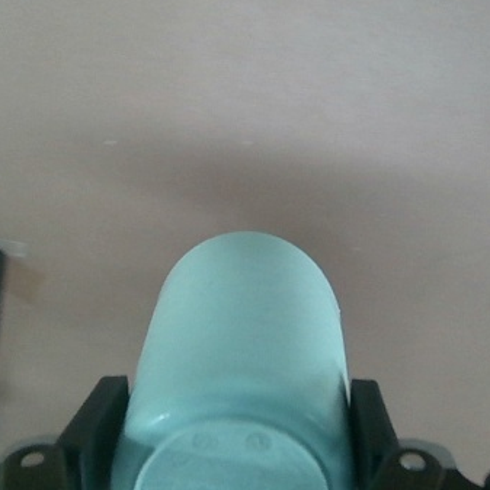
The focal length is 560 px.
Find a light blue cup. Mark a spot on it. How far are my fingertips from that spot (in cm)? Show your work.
Where the fingertips would meet: pixel (242, 406), depth ~ 16.4 cm
Light blue cup: pixel (233, 457), depth ~ 12.5 cm
Forward = object depth - fingertip depth = 12.5 - 16.4 = -3.9 cm
Right of the fingertips ~ 0.0 cm
Down from the fingertips ~ -0.3 cm
Total distance = sqrt(forward**2 + right**2 + down**2) = sqrt((-3.9)**2 + 0.0**2 + (-0.3)**2) = 3.9 cm
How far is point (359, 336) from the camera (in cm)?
37.8
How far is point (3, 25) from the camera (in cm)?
35.4
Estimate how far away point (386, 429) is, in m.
0.128
